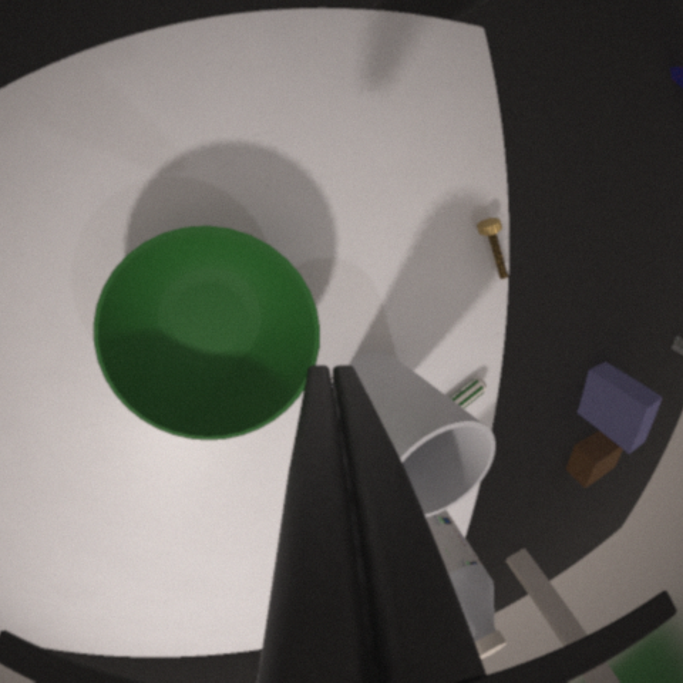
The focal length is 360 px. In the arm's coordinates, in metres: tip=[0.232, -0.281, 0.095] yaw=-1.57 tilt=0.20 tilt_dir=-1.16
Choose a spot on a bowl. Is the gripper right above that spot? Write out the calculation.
Bowl: at (207, 333)
Going straight down, the gripper lands at: (285, 294)
Offset right in the picture ≈ -0.049 m
Offset up in the picture ≈ -0.029 m
Picture right, in the arm's axes = (cos(yaw), sin(yaw)) = (cos(-1.57), sin(-1.57)) = (0.001, -1.000)
Picture up, in the arm's axes = (-sin(yaw), cos(yaw)) = (1.000, 0.001)
Move = offset right · picture right + offset up · picture up = -0.049 · (0.001, -1.000) + (-0.029) · (1.000, 0.001) = (-0.029, 0.049) m
New position = tip + move = (0.232, -0.281) + (-0.029, 0.049) = (0.203, -0.232) m
Length of the move = √((-0.029)² + 0.049²) = 0.057 m
Lined up (within 0.02 m)? 0.057 ≥ 0.02, so no
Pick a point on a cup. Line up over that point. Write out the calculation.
Cup: at (417, 421)
Going straight down, the gripper lands at: (285, 294)
Offset right in the picture ≈ 0.054 m
Offset up in the picture ≈ -0.047 m
Picture right, in the arm's axes = (cos(yaw), sin(yaw)) = (cos(-1.57), sin(-1.57)) = (0.001, -1.000)
Picture up, in the arm's axes = (-sin(yaw), cos(yaw)) = (1.000, 0.001)
Move = offset right · picture right + offset up · picture up = 0.054 · (0.001, -1.000) + (-0.047) · (1.000, 0.001) = (-0.047, -0.054) m
New position = tip + move = (0.232, -0.281) + (-0.047, -0.054) = (0.185, -0.335) m
Length of the move = √((-0.047)² + (-0.054)²) = 0.072 m
Lined up before moving (within 0.02 m)? 0.072 ≥ 0.02, so no
